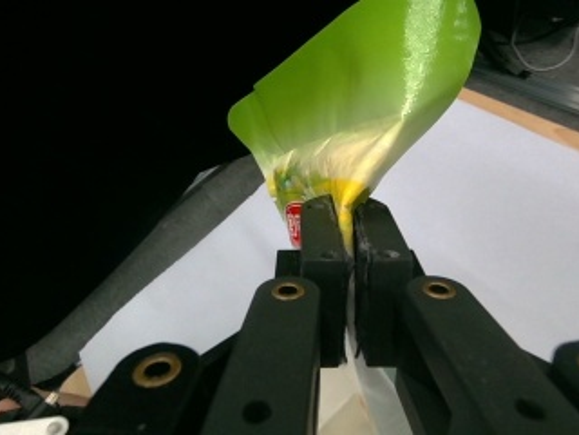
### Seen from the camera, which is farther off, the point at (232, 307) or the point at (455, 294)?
the point at (232, 307)

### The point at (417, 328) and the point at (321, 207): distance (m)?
0.044 metres

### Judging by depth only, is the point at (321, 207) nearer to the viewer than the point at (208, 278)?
yes

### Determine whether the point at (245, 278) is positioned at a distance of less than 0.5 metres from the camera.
yes

